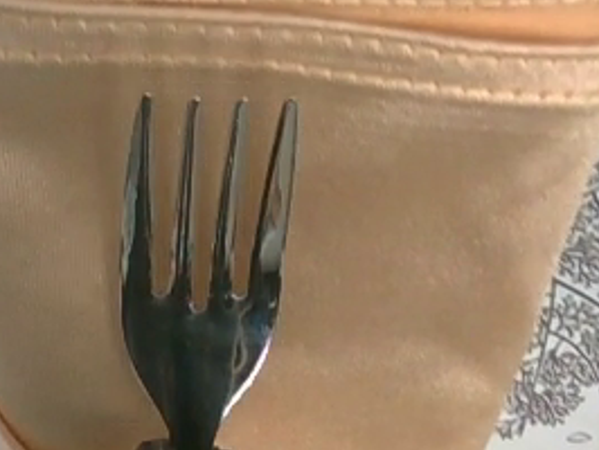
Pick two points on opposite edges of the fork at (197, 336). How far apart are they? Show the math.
Physical size ≈ 2.2 cm
Opposite edges: (121, 328), (269, 345)
Apparent size = √((269 - 121)² + (345 - 328)²) = 149 px
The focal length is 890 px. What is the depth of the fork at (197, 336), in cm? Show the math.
Depth = focal length · physical size / apparent size = 890 · 2.2 / 149 = 13.1 cm
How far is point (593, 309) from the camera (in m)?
0.172
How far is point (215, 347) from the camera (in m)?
0.132
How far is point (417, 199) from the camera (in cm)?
11.8
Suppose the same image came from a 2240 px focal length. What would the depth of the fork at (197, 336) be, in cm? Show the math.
Depth = focal length · physical size / apparent size = 2240 · 2.2 / 149 = 33.1 cm
